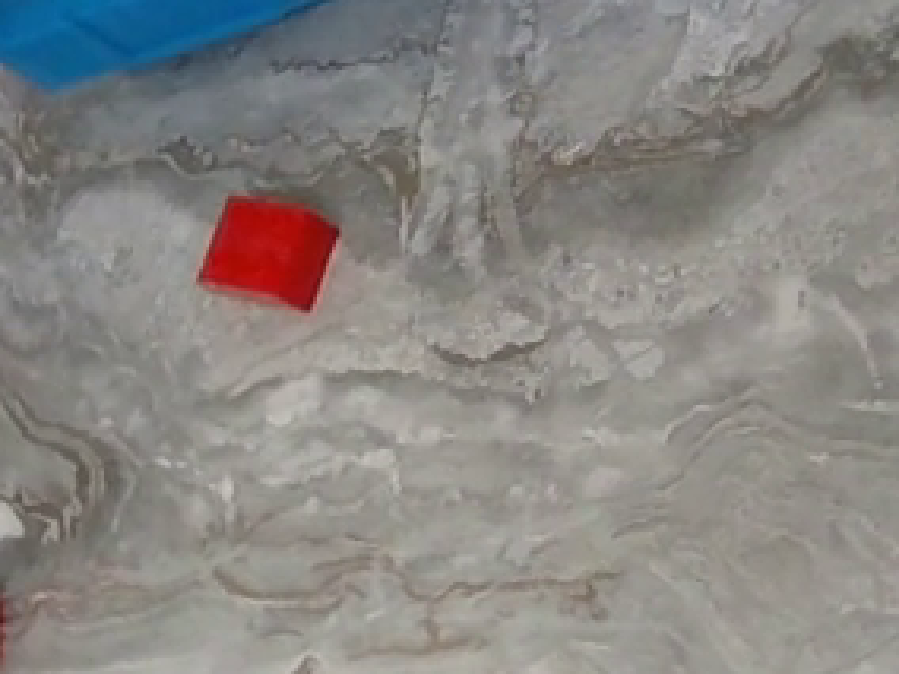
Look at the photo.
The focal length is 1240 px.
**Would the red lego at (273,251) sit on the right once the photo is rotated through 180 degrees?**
yes

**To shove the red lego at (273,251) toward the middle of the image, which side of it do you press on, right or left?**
left

